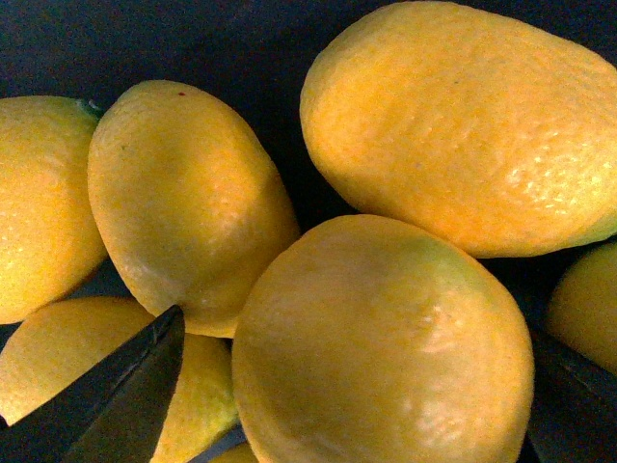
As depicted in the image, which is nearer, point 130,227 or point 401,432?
point 401,432

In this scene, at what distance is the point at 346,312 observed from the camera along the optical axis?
0.065m

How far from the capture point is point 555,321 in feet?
0.291

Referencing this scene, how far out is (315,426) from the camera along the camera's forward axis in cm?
6.3

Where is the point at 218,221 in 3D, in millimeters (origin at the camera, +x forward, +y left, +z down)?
(94, 22, -4)

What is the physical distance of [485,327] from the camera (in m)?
0.065

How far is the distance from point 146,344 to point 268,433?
1.26 inches

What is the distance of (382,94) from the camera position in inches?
3.08

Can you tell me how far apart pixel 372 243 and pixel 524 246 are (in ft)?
0.107

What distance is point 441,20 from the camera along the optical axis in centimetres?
7.7

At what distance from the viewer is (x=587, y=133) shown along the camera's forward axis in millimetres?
69

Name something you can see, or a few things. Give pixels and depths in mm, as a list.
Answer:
- lemon (386, 348): 61 mm

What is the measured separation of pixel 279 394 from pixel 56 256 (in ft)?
0.292

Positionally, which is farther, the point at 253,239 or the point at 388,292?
the point at 253,239

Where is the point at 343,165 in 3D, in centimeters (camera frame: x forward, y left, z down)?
(8.6, -0.8, -1.6)

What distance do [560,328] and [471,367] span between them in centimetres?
4.1

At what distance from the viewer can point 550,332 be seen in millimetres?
90

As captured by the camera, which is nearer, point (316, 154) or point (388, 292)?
point (388, 292)
